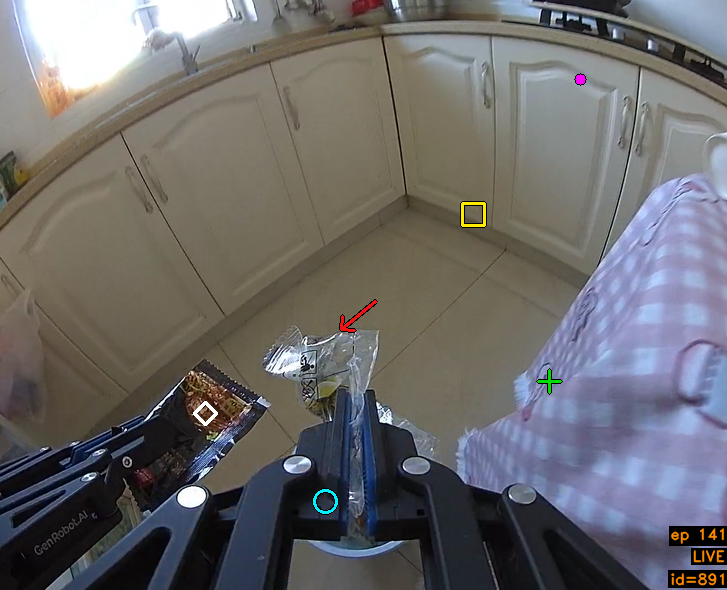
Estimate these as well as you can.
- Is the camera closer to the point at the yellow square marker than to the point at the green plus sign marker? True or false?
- False
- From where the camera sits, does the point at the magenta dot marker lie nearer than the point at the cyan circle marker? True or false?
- False
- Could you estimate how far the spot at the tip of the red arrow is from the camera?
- 105.6 cm
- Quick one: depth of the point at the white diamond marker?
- 16.5 cm
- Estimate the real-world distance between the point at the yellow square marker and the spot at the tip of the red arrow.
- 64.0 cm
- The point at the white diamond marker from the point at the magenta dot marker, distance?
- 96.0 cm
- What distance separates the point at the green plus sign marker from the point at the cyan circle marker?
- 36.0 cm
